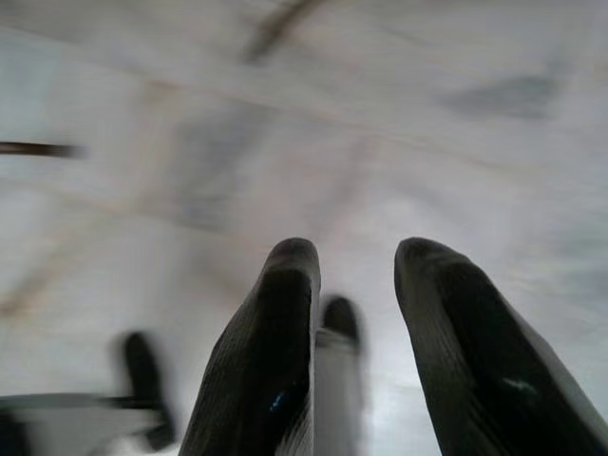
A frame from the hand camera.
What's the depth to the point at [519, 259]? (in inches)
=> 24.7 inches
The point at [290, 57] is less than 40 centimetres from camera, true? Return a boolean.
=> false
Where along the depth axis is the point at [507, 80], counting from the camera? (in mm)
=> 731 millimetres
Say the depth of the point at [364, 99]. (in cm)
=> 73.3 centimetres
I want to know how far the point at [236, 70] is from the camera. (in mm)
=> 758 millimetres
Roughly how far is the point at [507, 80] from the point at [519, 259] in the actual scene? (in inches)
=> 13.8 inches
